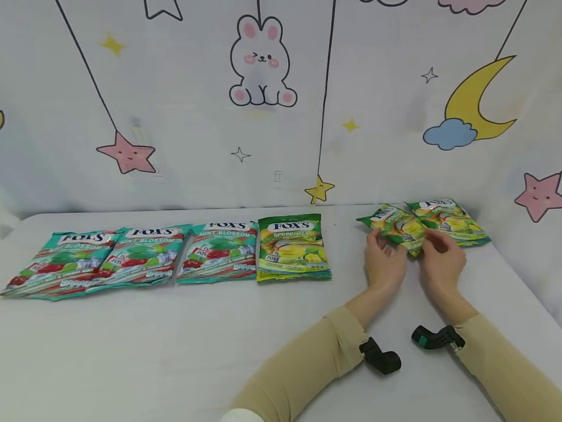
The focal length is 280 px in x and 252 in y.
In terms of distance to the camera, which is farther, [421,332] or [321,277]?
[321,277]

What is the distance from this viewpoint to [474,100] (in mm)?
462

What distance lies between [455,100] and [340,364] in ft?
1.708

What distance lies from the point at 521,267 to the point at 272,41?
24.79 inches

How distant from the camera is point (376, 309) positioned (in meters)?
0.406

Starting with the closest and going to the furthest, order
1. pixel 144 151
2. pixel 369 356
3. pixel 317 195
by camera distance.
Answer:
pixel 369 356 → pixel 144 151 → pixel 317 195

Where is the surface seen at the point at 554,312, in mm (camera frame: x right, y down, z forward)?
(487, 202, 438)

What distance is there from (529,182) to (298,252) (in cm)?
45.9

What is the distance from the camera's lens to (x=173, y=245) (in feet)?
1.782

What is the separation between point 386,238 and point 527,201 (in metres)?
0.271

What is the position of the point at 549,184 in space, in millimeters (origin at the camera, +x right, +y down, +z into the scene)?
(469, -52, 432)

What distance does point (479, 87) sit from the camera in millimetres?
446

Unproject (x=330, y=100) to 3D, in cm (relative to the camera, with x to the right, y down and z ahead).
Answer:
(8.9, -21.8, 48.3)

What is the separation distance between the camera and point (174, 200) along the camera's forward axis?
650 millimetres

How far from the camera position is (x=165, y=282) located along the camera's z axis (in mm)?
494

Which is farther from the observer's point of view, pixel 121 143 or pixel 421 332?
pixel 121 143

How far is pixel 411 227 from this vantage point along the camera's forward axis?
564 mm

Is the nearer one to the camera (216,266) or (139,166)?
(216,266)

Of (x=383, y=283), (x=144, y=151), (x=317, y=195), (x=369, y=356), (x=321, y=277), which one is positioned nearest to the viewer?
(x=369, y=356)

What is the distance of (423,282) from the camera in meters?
0.463

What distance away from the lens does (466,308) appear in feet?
1.299

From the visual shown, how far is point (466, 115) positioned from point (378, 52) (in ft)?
0.722

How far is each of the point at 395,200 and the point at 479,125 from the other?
245 millimetres
